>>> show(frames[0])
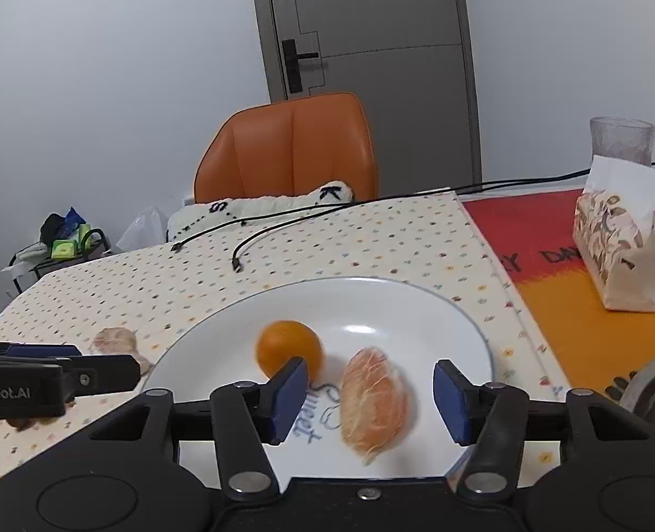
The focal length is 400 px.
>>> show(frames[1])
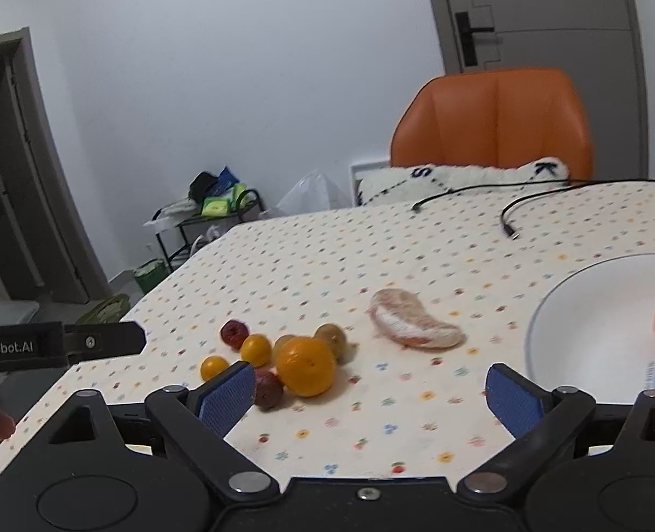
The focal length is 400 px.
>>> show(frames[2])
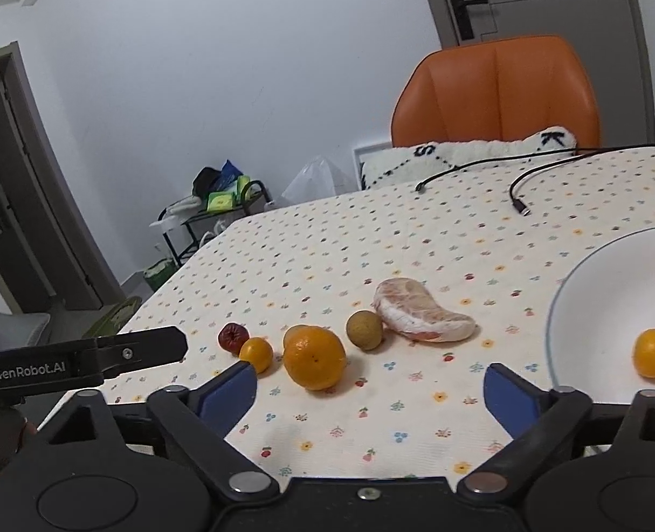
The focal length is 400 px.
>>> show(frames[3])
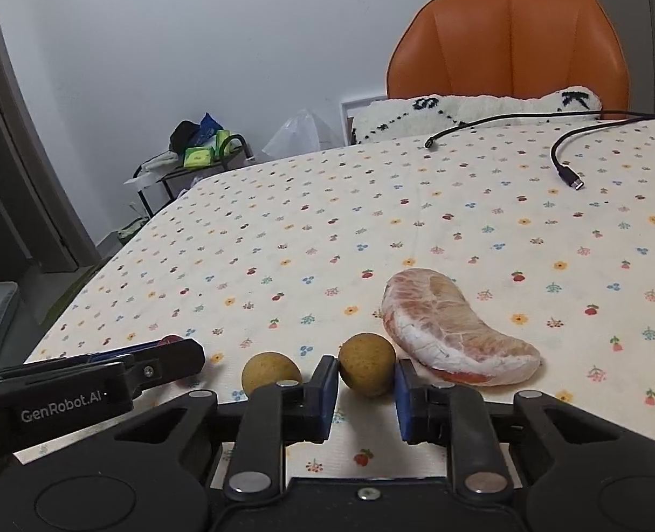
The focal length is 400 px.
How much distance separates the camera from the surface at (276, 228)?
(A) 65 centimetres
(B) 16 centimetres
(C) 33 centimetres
C
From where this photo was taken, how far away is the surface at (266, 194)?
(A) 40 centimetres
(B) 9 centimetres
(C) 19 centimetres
A
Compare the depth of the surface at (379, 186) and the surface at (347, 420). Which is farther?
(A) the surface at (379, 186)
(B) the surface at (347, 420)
A
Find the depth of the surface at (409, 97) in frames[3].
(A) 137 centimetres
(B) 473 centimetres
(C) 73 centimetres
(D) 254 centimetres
C
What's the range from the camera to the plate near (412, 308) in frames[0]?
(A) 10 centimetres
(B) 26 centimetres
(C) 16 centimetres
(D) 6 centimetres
B
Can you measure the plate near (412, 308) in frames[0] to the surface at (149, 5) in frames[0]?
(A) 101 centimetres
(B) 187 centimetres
B
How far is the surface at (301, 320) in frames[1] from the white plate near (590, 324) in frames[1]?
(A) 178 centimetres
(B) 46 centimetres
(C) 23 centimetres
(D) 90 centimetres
C
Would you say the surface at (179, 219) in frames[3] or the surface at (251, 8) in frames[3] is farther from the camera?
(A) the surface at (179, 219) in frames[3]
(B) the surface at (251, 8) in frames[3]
B
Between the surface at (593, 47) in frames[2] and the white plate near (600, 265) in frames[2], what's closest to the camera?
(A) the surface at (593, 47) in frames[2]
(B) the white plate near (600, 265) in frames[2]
B
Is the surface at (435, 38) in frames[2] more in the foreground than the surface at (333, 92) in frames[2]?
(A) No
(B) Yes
B
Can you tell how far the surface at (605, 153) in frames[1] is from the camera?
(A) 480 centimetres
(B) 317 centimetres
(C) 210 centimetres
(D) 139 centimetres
D
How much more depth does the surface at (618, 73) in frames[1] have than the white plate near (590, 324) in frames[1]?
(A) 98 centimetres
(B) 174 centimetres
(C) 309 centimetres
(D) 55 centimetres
A
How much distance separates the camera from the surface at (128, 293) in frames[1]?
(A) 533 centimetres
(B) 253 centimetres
B
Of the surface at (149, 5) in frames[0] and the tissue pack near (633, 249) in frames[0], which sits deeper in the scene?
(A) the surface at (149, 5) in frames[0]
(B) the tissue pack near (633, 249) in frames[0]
A
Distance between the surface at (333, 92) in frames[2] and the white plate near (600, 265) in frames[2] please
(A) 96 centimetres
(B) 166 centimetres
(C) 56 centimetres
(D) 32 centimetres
B
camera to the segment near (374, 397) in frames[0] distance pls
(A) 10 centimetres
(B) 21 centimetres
B
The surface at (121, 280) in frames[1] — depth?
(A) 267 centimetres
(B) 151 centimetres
A
